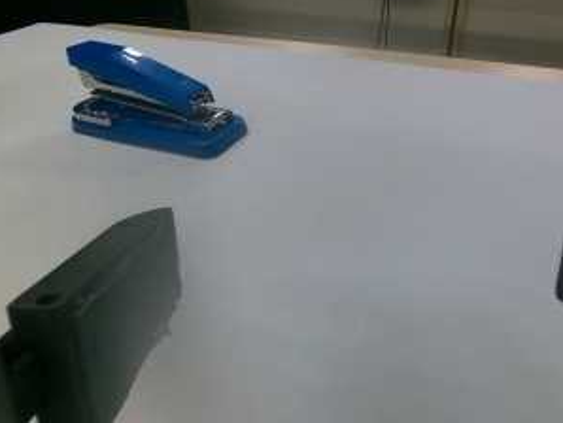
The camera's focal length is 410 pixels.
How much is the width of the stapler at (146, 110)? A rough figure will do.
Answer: Approx. 0.06 m
